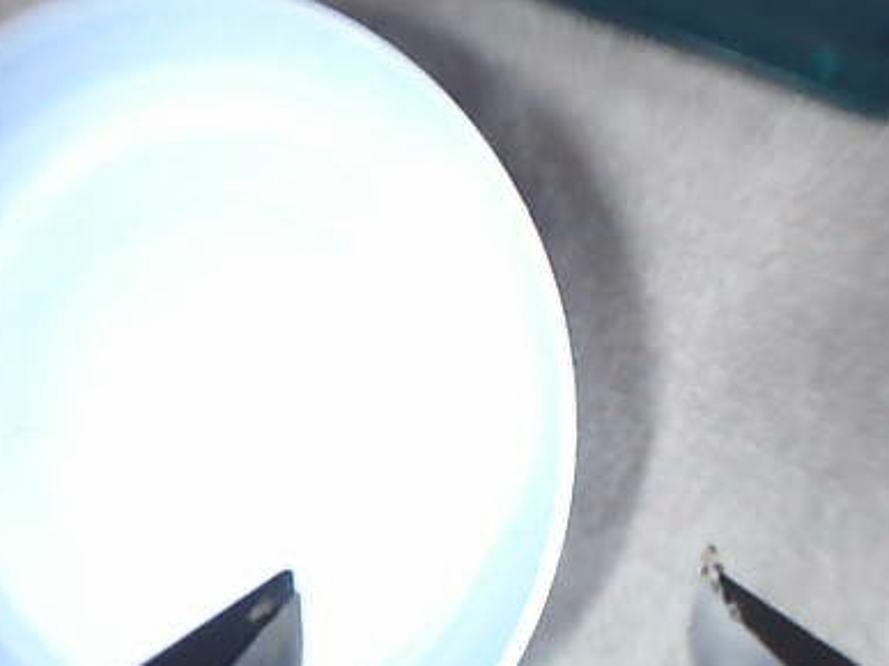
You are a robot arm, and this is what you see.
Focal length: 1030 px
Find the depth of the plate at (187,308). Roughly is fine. 26 centimetres
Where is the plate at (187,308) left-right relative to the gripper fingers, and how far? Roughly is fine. 8 centimetres left
